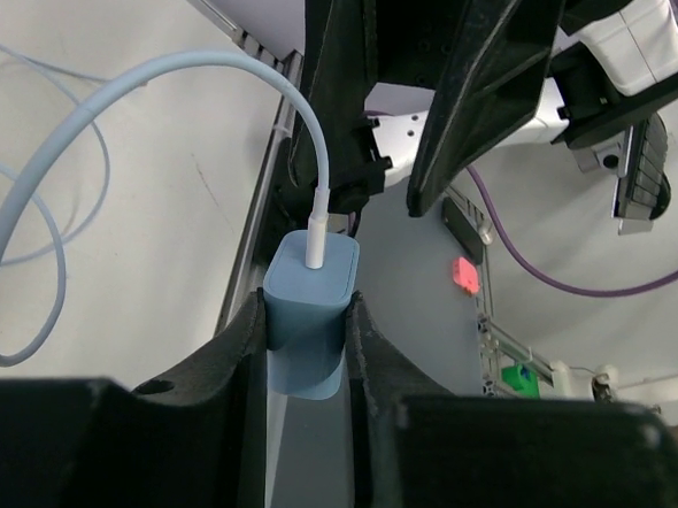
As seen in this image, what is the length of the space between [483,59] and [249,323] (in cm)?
10.0

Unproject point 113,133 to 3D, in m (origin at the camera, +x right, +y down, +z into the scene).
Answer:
(-0.218, -0.116, 0.427)

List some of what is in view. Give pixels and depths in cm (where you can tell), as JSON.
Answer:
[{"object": "pale blue cable", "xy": [13, 202]}, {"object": "blue plug", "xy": [310, 300], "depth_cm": 13.2}]

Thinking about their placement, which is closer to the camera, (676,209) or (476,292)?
(476,292)

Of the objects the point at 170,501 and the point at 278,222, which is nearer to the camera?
the point at 170,501

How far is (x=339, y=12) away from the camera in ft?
0.49

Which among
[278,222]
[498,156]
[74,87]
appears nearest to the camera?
[74,87]

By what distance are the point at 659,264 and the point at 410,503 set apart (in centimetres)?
130.9

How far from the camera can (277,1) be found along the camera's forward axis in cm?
64.2

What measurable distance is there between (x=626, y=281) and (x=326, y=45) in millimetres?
1253

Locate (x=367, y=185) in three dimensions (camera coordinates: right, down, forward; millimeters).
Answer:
(29, -70, 464)

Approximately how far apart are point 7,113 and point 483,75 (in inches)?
15.42

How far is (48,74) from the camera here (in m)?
0.40

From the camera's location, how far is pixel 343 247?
153 millimetres

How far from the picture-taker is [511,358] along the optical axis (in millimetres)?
902

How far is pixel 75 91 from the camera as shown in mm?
412

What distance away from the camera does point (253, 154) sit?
561 mm

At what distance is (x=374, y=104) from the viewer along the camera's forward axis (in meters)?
0.78
